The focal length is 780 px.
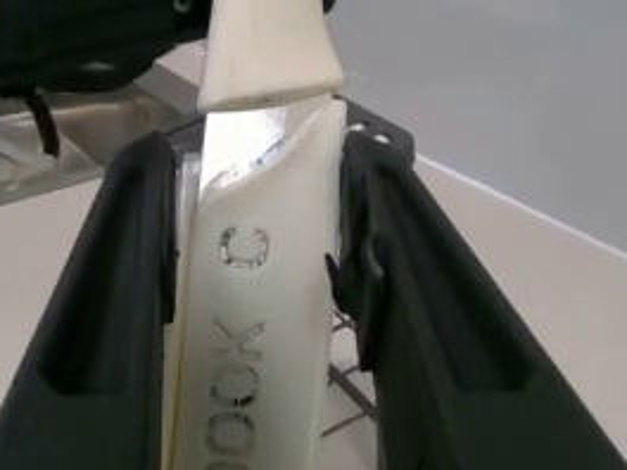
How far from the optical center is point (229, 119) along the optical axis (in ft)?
0.35

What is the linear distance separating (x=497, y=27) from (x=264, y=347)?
674 millimetres

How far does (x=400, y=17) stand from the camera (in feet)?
2.74

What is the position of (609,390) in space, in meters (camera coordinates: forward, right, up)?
(0.516, 0.179, -0.095)

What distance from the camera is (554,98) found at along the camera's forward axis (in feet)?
2.31

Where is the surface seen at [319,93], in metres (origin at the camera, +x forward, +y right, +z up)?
(0.110, 0.000, 0.020)

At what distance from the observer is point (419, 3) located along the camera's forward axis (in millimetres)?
804

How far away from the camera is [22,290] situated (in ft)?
1.96

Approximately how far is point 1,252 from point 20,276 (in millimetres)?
45

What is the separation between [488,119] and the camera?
30.66 inches

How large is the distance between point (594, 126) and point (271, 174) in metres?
0.62

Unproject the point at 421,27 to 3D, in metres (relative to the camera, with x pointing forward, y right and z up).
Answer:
(0.813, 0.109, 0.215)

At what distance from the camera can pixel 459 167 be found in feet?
2.74

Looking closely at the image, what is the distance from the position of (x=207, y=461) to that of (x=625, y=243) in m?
0.63

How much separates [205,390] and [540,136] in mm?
667

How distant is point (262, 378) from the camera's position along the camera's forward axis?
4.37 inches

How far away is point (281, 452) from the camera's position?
114 mm

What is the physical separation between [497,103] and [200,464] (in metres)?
0.69
